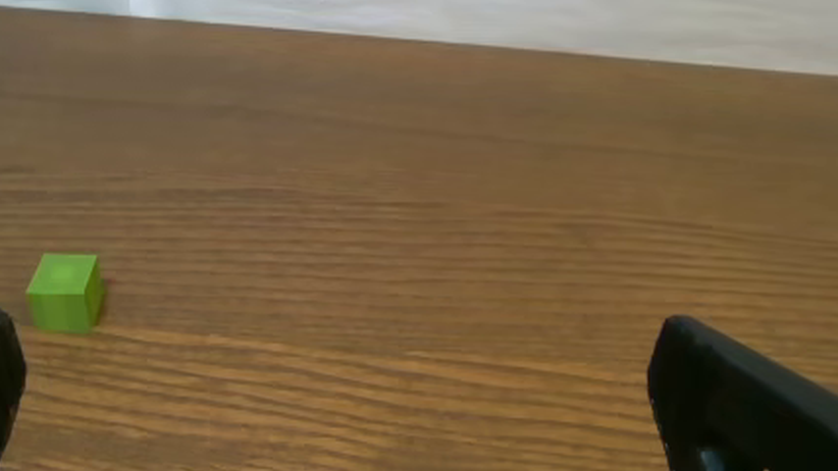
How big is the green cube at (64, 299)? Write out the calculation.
True size ~ 3.7 cm
Endpoints: (64, 254), (64, 332)
Apparent size = 332 - 254 = 78 px
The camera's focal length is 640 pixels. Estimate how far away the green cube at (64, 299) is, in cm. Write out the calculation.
Distance from the camera = focal length * true size / apparent size = 640 * 3.7 / 78 = 30.4 cm
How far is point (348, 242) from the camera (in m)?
0.378
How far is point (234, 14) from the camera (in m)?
0.637
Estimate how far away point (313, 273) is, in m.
0.354
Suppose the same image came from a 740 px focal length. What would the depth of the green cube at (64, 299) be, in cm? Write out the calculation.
Distance from the camera = focal length * true size / apparent size = 740 * 3.7 / 78 = 35.1 cm
